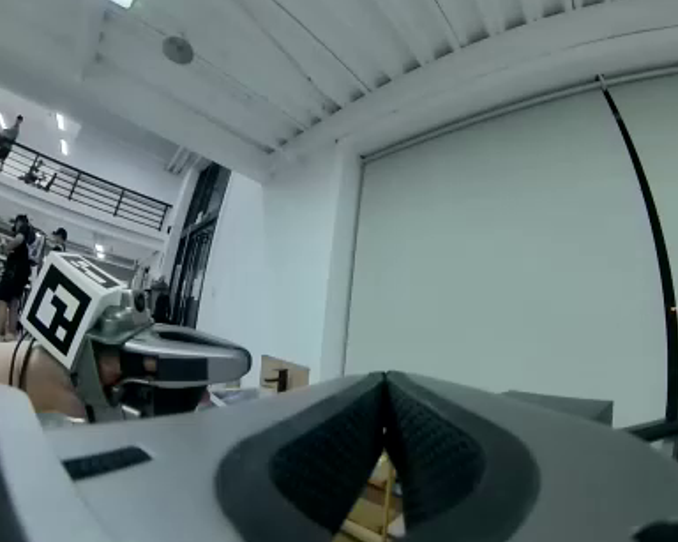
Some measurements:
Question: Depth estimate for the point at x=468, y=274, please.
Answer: About 52 in from the camera.

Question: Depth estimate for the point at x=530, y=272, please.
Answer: About 43 in from the camera.

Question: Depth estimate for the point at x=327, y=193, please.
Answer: About 80 in from the camera.

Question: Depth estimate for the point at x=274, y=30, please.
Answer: About 54 in from the camera.

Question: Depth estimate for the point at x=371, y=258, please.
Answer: About 73 in from the camera.

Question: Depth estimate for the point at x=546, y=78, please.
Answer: About 40 in from the camera.

